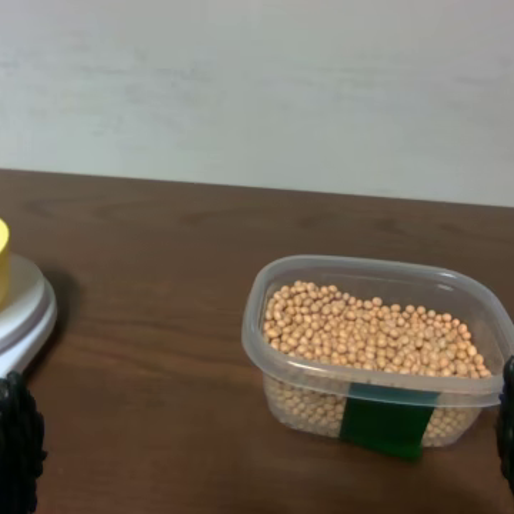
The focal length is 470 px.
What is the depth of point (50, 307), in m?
0.35
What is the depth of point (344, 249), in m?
0.49
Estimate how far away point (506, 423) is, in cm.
9.4
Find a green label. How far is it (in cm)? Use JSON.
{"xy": [384, 426], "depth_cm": 26.3}
